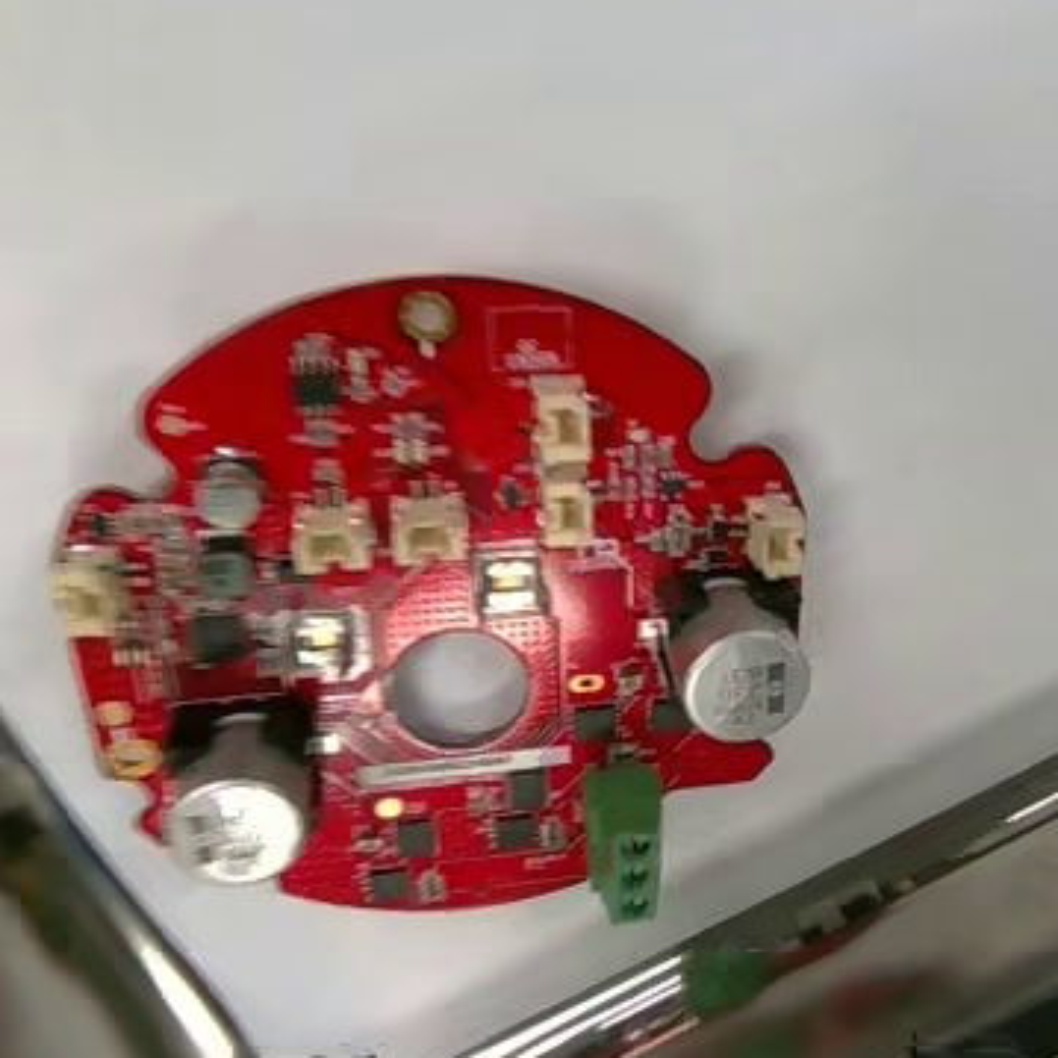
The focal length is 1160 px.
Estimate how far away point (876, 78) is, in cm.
14.7
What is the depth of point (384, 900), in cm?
16.4
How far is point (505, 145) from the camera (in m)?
0.142
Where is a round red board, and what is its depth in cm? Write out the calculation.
Position in the image: (431, 602)
Opposite edges: (50, 576), (800, 613)
Size in the image = √((800 − 50)² + (613 − 576)²) = 751 px
Actual size ≈ 8.9 cm
Distance from the camera = focal length × actual size / size in the image = 1160 × 8.9 / 751 = 13.7 cm
